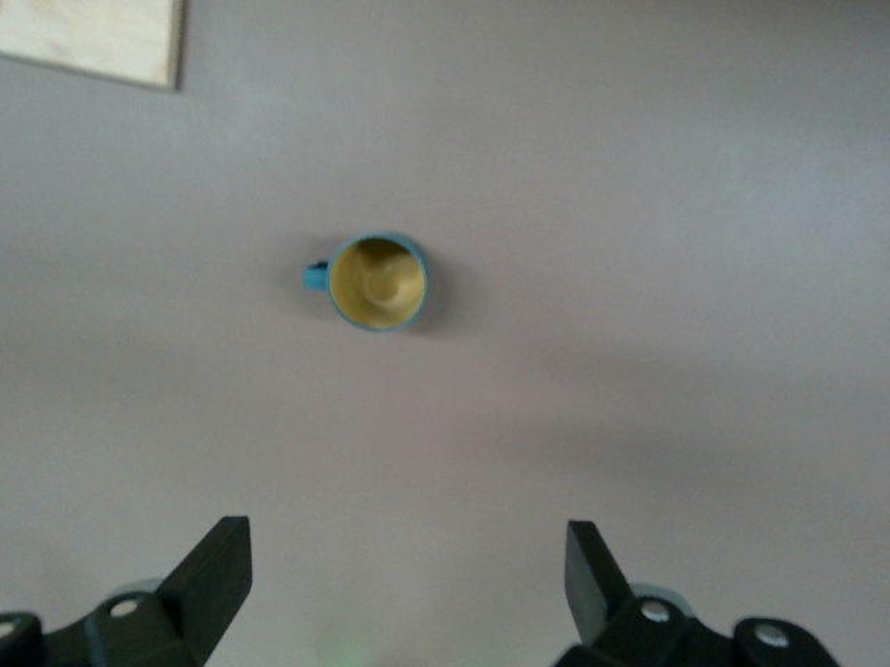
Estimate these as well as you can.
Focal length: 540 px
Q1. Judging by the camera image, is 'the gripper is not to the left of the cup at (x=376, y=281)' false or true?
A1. true

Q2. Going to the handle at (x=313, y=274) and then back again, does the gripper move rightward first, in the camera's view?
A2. no

